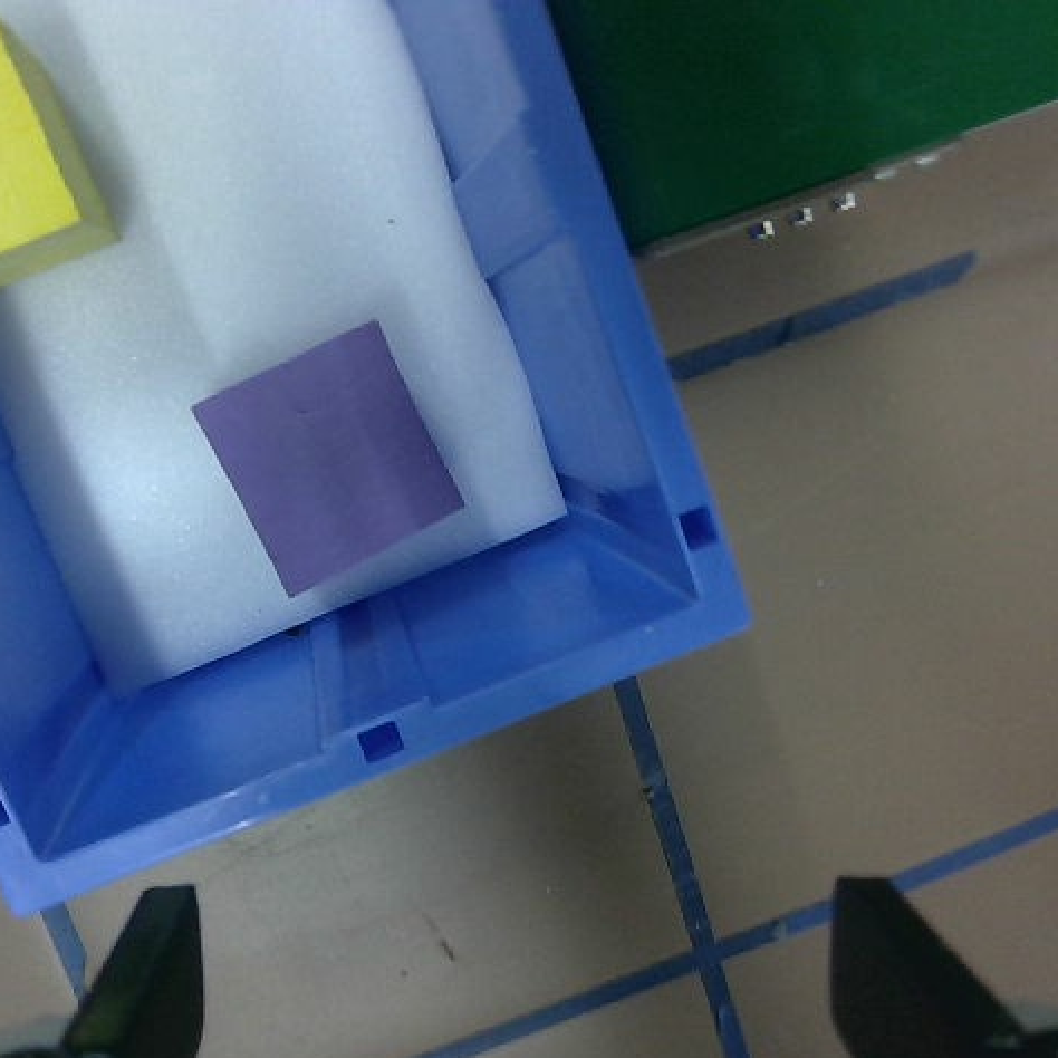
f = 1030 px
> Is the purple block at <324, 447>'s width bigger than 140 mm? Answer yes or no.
no
